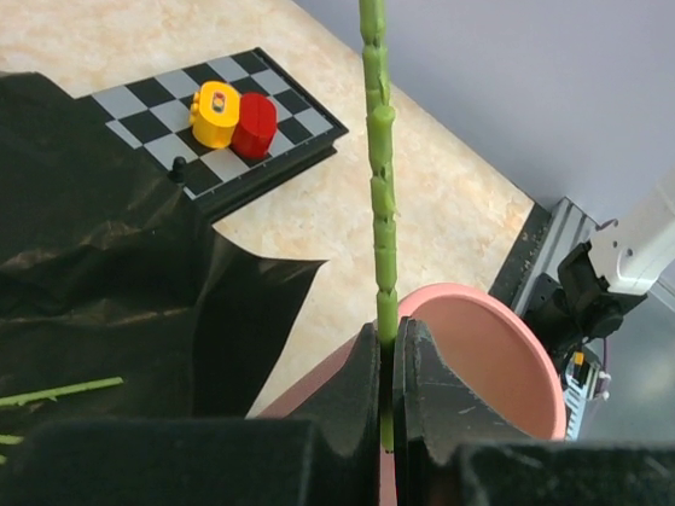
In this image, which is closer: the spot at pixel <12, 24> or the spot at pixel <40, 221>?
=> The spot at pixel <40, 221>, by the look of it.
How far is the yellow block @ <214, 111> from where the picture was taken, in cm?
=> Close to 52.8 cm.
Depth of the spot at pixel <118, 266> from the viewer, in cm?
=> Close to 43.7 cm.
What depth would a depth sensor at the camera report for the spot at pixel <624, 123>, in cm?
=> I'd say 73.1 cm.
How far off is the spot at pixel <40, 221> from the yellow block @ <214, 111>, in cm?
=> 19.1 cm
